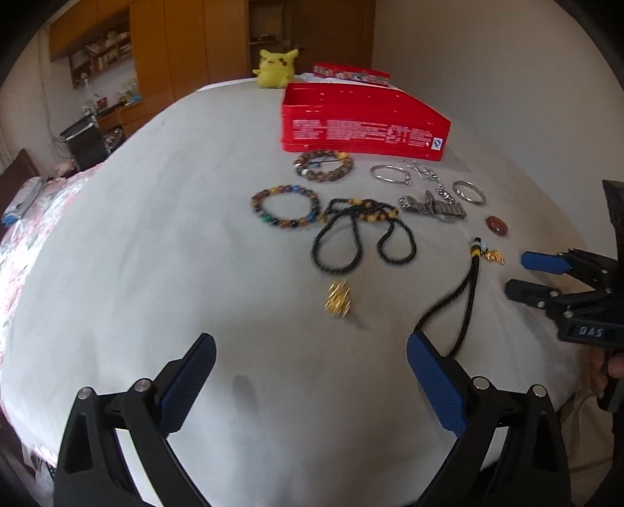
### Please report the distance between the lens and the yellow plush toy.
Its depth is about 0.582 metres.

### What's the grasp width for the small gold pendant?
About 0.015 metres across.

### Let me check the distance from the red box lid located at (351, 73) to the open red tin box located at (363, 121).
It comes to 0.639 metres.

### Work out how far the gold charm is from the camera's viewpoint.
About 0.184 metres.

